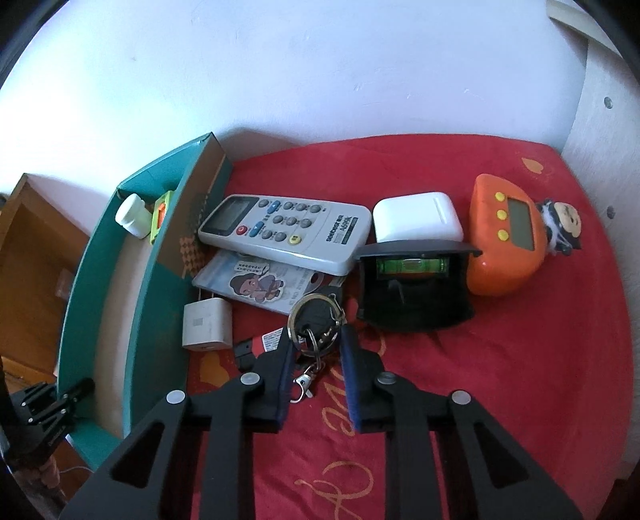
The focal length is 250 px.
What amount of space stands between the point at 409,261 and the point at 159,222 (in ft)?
0.809

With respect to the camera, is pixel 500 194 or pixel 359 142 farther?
pixel 359 142

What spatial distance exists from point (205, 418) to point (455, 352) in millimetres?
119

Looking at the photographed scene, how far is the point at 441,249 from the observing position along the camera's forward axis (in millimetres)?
115

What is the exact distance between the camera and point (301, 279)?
0.499 ft

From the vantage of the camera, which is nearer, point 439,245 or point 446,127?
point 439,245

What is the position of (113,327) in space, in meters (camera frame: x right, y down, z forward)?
(-0.226, 0.066, 0.197)

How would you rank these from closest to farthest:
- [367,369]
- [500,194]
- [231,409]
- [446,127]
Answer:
[231,409], [367,369], [500,194], [446,127]

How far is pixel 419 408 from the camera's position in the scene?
61mm

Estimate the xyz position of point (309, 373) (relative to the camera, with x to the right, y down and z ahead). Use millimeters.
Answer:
(-5, 59, 128)

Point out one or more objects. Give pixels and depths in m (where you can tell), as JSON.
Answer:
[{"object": "card", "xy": [260, 284], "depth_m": 0.156}, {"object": "white case", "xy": [418, 213], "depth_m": 0.144}, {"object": "grey remote", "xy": [284, 232], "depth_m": 0.163}, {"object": "box", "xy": [100, 280]}, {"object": "orange timer", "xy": [508, 236], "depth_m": 0.103}, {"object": "white charger", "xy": [208, 326], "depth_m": 0.145}]

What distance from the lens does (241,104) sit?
0.678ft

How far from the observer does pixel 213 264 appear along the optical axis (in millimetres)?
176

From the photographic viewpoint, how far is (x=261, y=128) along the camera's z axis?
0.231m

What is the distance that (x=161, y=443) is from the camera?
4.4 cm

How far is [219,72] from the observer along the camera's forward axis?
172mm

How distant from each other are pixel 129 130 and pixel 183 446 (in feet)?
1.150
